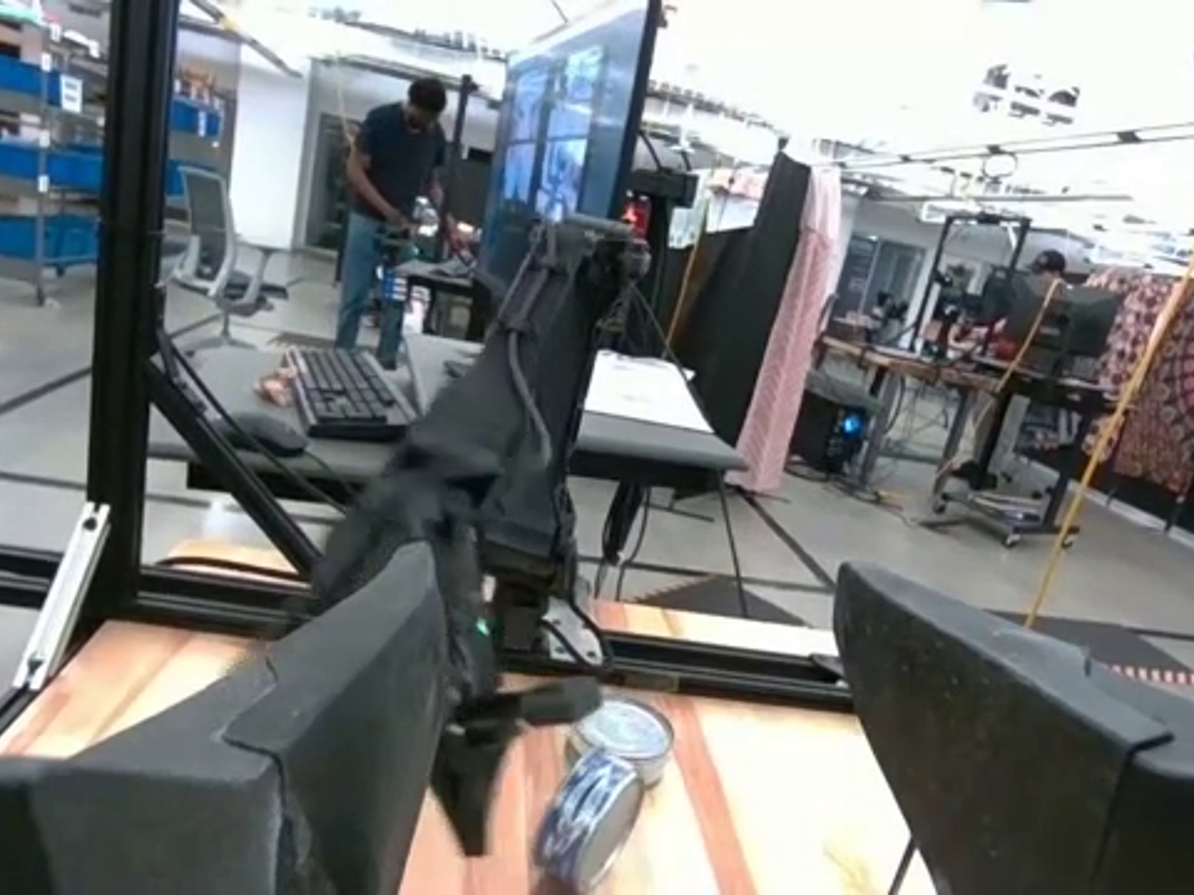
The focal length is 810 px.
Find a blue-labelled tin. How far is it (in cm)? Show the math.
Pixel: (590, 819)
Opposite edges: (554, 801), (626, 841)
Size in the image = √((626 − 554)² + (841 − 801)²) = 82 px
True size ≈ 5.5 cm
Depth = focal length × true size ÷ size in the image = 810 × 5.5 ÷ 82 = 54.3 cm
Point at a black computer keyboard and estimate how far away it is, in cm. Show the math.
Pixel: (351, 406)
Opposite edges: (294, 395), (399, 395)
Size in the image = 399 − 294 = 105 px
True size ≈ 15.6 cm
Depth = focal length × true size ÷ size in the image = 810 × 15.6 ÷ 105 = 120.3 cm
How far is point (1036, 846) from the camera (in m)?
0.068
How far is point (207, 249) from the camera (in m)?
3.961
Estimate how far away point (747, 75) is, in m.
4.981
